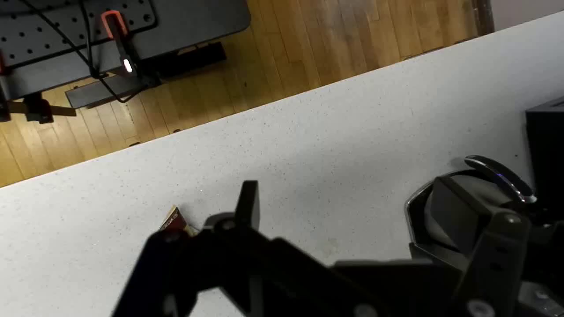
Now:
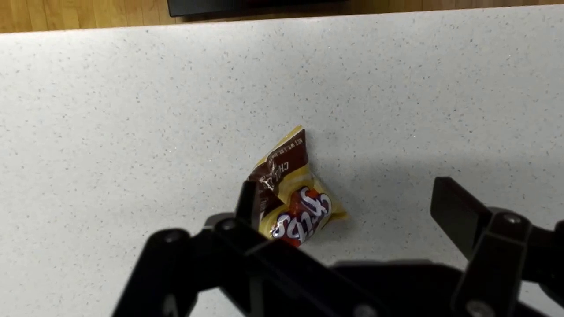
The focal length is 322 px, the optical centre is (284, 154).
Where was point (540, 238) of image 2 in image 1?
on the gripper
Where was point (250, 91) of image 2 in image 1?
[139, 190]
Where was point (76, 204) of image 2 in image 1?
[35, 302]
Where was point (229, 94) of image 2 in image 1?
[125, 196]
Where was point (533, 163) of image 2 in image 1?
[326, 180]
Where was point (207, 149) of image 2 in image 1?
[121, 235]
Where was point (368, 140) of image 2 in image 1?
[224, 197]
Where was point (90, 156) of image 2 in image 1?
[37, 265]
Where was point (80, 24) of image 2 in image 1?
out of view
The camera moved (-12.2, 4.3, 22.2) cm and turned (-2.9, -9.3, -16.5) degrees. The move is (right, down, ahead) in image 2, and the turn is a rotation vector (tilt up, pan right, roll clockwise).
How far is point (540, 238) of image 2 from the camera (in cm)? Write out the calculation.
Same point in image 1: it moves with the camera, so can't triangulate
Estimated depth ≈ 11.0 cm
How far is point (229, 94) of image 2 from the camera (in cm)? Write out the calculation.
Same point in image 1: (125, 196)
Lens distortion: small
With the camera's turn undone = (125, 196) rotated by (2.9, 9.3, 16.5) degrees = (183, 141)
Shift in y = 141 − 94 = 47 px
Pixels from centre = 141 − 154 = -13 px
Depth = (focal length × move down − pixels from centre × move ahead) ÷ shift = (322 × 4.3 − (-13) × 22.2) ÷ 47 = (1384.6 − (-288.6)) ÷ 47 = 1673.2 ÷ 47 = 35.6 cm
